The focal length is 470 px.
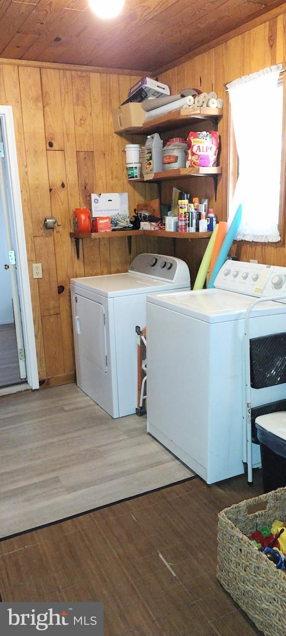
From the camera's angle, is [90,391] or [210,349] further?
[90,391]

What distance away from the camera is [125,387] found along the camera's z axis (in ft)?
10.2

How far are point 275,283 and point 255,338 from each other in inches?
17.2

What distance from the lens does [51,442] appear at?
2844 mm

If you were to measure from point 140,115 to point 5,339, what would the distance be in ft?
9.49

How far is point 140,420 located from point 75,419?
432 mm

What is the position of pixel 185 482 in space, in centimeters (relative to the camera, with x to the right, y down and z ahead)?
(21, 83, 236)

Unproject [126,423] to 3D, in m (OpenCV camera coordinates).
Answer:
(-0.11, 0.69, 3.06)

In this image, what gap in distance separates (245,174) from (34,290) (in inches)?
68.6

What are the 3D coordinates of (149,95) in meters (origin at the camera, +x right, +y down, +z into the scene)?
(0.05, -1.60, 3.38)

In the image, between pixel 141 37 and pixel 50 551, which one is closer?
pixel 50 551

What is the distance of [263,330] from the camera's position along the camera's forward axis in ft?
7.45

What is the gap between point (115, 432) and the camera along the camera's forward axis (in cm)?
293

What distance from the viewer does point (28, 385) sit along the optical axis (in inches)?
146

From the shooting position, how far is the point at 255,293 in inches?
102

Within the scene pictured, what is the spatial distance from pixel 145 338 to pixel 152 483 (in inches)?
37.3

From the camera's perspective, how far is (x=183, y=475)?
2420 millimetres

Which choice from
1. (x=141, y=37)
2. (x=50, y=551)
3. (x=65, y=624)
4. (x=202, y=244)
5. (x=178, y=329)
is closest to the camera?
(x=65, y=624)

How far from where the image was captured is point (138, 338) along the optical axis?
3.06m

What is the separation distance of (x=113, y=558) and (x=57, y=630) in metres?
0.39

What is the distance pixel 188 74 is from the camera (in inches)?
128

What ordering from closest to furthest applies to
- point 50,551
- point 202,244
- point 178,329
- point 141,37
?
point 50,551 < point 178,329 < point 141,37 < point 202,244
